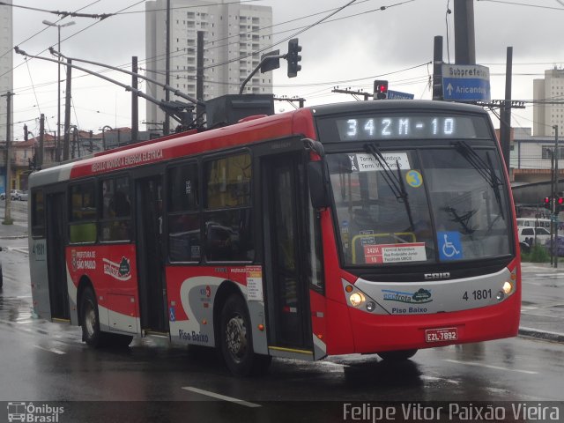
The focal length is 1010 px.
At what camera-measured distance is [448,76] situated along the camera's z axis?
22.4 meters

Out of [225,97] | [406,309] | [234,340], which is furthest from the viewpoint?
[225,97]

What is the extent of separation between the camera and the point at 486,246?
1062 cm

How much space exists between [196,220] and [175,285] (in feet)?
3.53

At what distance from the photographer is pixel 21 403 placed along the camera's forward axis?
10094 millimetres

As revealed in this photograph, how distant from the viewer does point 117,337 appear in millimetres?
16562

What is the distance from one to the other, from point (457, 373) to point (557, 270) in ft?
94.9

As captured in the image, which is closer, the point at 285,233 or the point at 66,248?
the point at 285,233

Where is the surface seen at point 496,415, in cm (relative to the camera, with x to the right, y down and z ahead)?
(187, 177, 877)

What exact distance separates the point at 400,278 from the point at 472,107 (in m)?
2.33

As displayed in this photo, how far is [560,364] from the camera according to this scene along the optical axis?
1266 cm

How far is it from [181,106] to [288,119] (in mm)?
14767

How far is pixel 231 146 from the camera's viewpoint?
39.5ft

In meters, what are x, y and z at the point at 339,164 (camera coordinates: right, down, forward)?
(0.59, -0.49, 10.38)

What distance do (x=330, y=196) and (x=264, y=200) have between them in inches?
49.9

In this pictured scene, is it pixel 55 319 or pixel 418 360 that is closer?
pixel 418 360

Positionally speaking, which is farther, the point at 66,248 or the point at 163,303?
the point at 66,248

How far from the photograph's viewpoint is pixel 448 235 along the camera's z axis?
34.1 ft

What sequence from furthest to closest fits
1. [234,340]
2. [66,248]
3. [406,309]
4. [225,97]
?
1. [66,248]
2. [225,97]
3. [234,340]
4. [406,309]

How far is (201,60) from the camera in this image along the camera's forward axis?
36.0m

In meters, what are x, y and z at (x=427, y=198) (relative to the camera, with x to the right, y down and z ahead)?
(1.50, -0.13, 10.39)

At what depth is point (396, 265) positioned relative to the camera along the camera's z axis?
1016cm

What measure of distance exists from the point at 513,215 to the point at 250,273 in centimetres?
300
